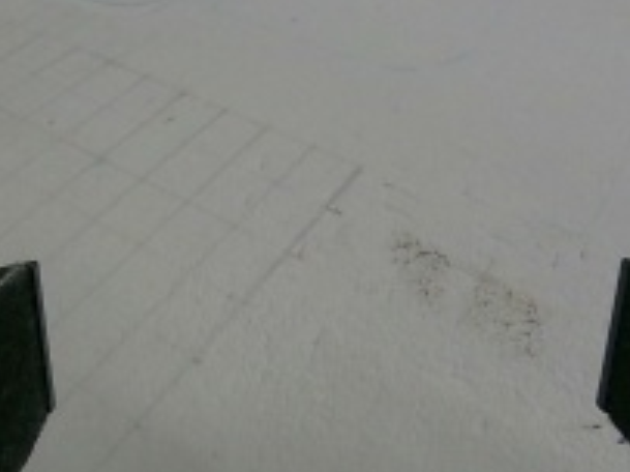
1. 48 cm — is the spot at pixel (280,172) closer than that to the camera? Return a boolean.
true
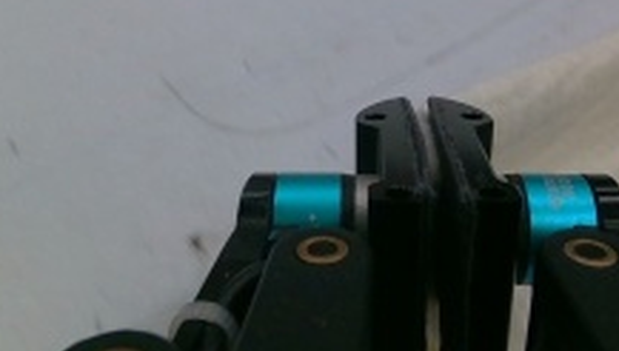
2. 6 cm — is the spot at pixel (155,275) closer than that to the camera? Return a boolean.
false
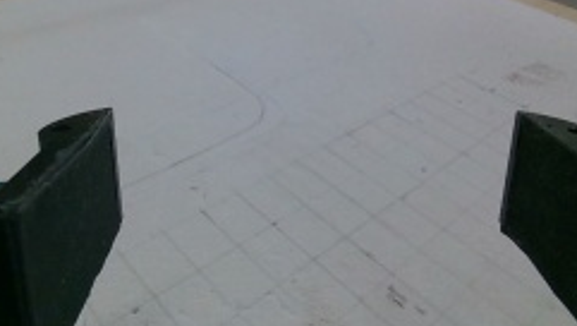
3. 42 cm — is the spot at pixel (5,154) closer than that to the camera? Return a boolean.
true
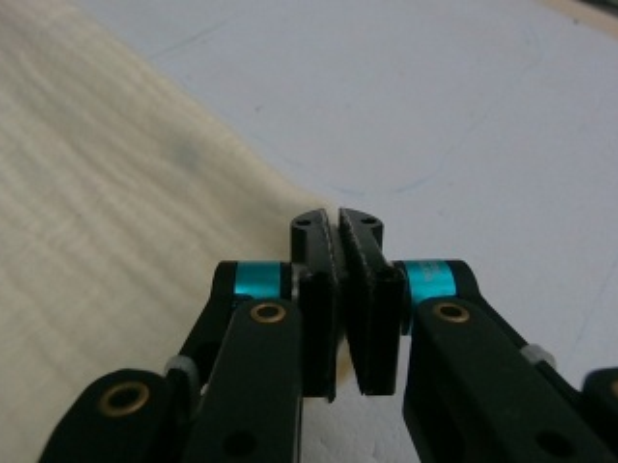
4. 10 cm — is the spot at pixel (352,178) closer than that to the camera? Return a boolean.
false
